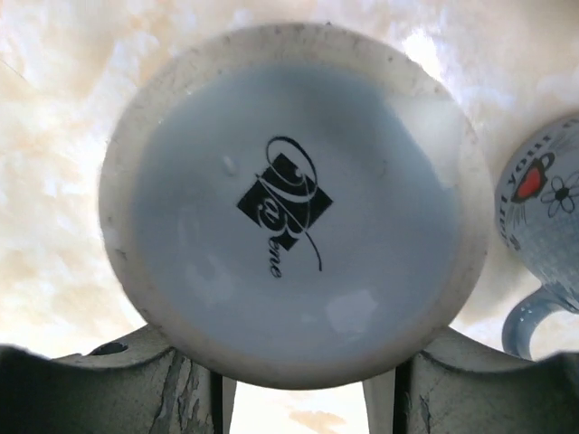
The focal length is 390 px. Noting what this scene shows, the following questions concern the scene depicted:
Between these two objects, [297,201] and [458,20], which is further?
[458,20]

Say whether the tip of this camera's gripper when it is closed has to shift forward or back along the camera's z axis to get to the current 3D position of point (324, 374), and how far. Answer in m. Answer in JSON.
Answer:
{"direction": "back", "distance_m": 0.067}

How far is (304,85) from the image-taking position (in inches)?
3.05

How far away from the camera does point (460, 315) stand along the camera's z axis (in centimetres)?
17.6

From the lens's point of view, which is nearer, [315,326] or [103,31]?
[315,326]

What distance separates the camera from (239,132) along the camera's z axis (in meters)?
0.08

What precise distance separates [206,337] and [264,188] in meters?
0.03

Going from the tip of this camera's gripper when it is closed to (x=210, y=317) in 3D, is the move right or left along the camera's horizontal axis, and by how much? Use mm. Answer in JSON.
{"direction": "left", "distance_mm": 21}

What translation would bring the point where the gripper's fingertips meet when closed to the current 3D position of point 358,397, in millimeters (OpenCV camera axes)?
(31, 71, 48)

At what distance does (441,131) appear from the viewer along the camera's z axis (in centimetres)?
7.9

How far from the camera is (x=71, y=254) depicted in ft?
0.59

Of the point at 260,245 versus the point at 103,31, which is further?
the point at 103,31

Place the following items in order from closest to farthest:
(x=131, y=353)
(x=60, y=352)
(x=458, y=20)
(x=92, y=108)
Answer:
(x=131, y=353), (x=458, y=20), (x=92, y=108), (x=60, y=352)

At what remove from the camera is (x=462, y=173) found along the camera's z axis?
80 mm

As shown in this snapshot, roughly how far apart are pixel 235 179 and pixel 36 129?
0.12m

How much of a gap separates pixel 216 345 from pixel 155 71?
113 millimetres

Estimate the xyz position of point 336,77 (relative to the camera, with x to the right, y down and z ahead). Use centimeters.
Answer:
(0.9, -2.8, 7.7)

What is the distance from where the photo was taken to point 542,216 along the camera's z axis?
0.13 metres

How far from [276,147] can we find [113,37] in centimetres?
10.5

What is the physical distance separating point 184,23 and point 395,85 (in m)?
0.10

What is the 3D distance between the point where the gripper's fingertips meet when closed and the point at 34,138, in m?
0.12

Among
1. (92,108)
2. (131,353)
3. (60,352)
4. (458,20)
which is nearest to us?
(131,353)

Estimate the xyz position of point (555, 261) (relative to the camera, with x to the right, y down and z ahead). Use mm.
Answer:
(87, 15, 122)

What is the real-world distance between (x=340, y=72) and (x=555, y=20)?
0.358 ft

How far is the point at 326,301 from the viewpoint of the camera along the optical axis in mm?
83

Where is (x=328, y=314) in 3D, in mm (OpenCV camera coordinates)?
(8, 21, 82)

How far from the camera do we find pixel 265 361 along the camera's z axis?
0.268ft
